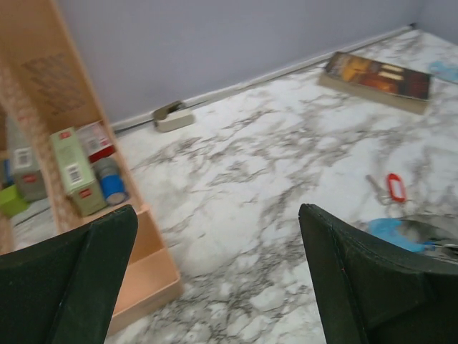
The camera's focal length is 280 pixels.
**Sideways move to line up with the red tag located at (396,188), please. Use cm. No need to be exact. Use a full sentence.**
Measured sideways from the fingers, the position of the red tag located at (396,188) is 25 cm to the right.

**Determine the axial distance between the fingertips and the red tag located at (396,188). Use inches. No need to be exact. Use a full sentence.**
Along where the gripper points, the separation between its tips and the red tag located at (396,188) is 6 in.

